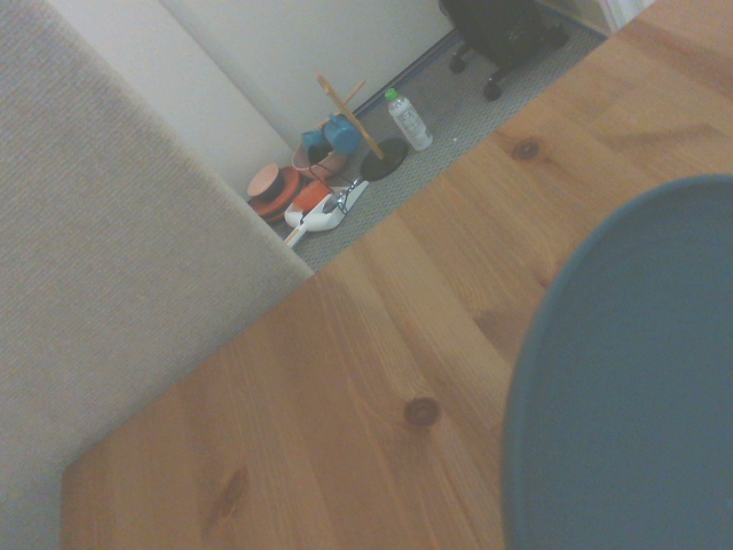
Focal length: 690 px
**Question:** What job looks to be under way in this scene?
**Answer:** No clear task is under way, as nothing is seen being held or moved.

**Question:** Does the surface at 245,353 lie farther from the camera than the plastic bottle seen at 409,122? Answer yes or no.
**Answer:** no

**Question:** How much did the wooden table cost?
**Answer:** I can't tell the table's price from a photo.

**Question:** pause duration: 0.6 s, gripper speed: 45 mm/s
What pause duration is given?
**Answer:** 0.6 s

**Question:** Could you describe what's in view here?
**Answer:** A wooden table with visible knots fills much of the tilted view, with a round blue-grey dish at the right edge and a beige fabric panel on the left. Beyond the table, a clear bottle with a green cap, some blue cups, orange-red dishes and a white dustpan-like item are gathered on a grey carpet. Part of a black wheeled chair is visible near the wall.

